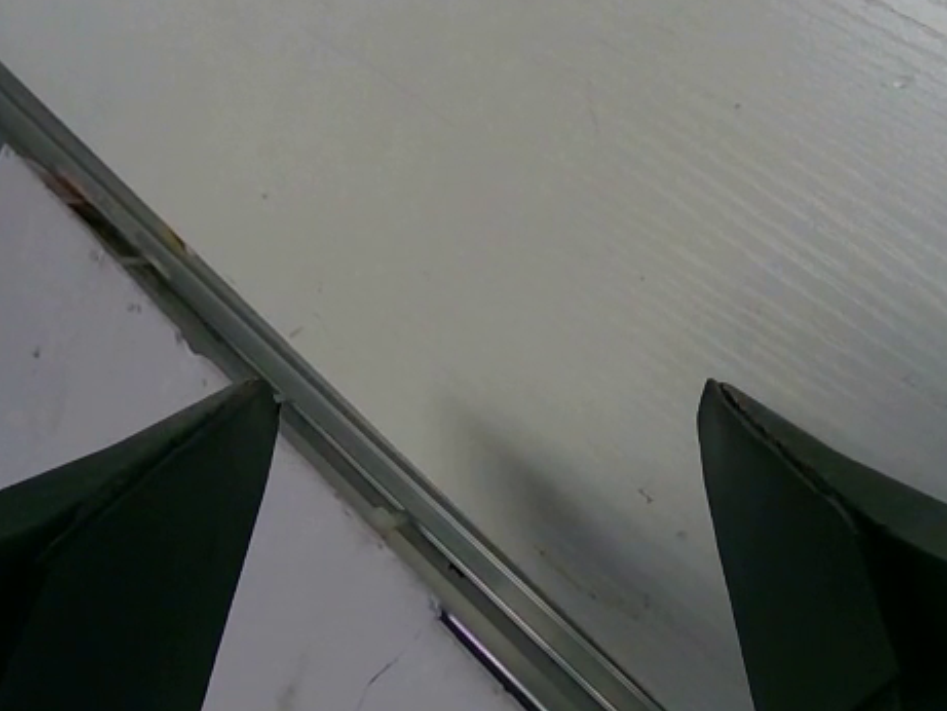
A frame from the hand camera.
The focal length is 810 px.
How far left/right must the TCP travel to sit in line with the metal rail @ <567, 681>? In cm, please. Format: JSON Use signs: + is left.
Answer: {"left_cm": -1.9}
